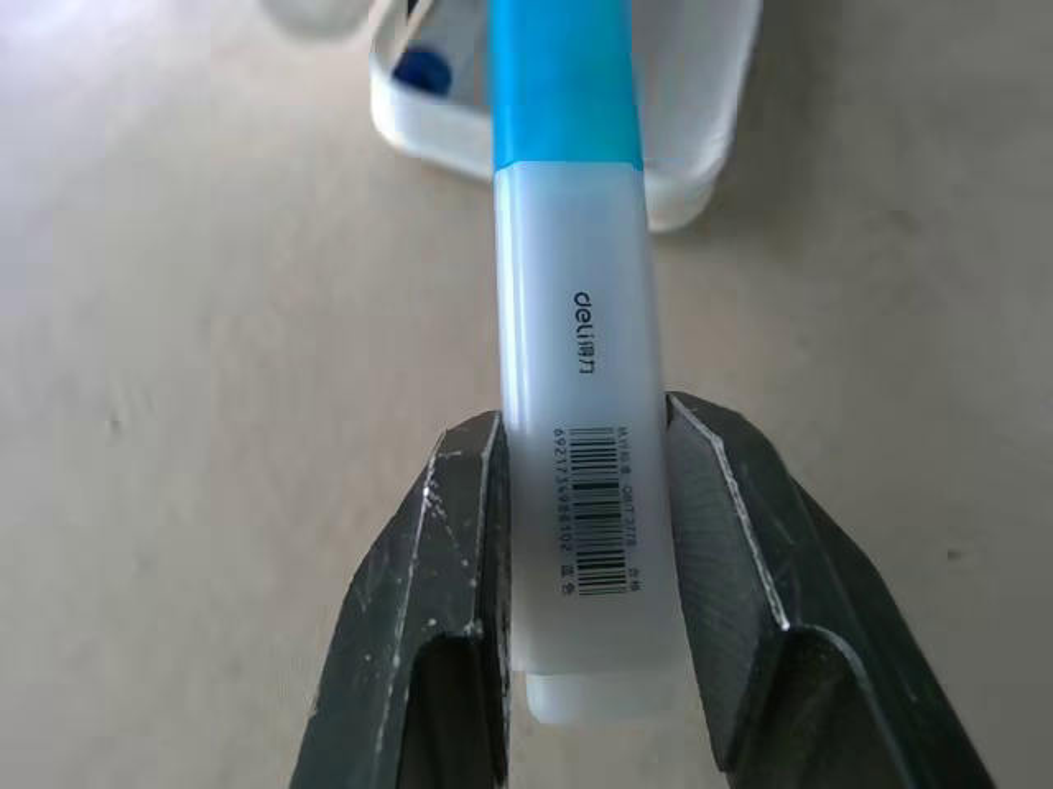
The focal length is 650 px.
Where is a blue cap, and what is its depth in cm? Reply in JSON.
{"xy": [561, 53], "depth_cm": 10.9}
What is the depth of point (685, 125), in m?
0.150
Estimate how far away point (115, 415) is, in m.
0.119
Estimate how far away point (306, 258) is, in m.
0.134
